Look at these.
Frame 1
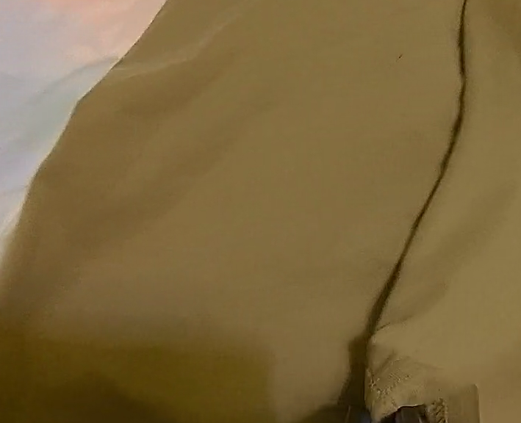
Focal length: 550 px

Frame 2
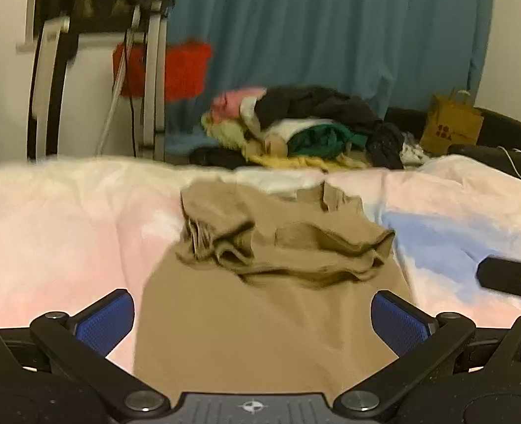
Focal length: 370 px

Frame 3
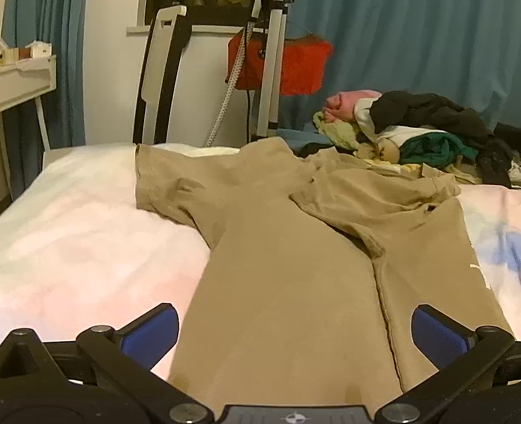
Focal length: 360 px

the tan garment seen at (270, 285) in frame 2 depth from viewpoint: 38.6 centimetres
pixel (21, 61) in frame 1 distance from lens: 26.4 centimetres
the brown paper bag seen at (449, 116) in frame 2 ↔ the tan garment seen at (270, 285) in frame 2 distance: 159.5 centimetres
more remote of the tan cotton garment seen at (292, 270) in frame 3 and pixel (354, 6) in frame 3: Pixel (354, 6) in frame 3
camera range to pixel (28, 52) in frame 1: 26.8 centimetres
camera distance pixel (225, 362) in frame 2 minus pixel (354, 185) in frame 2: -36.5 centimetres
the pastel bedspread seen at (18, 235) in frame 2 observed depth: 39.5 centimetres
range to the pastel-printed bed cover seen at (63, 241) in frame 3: 39.6 centimetres
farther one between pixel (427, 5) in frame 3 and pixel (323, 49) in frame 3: Pixel (427, 5) in frame 3
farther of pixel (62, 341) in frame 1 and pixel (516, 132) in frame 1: Pixel (516, 132) in frame 1
